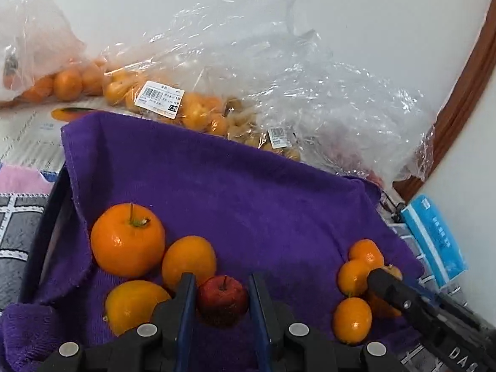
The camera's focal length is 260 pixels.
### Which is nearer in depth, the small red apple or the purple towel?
the small red apple

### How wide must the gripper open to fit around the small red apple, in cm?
approx. 2cm

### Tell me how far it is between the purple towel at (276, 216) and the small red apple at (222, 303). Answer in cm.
approx. 16cm

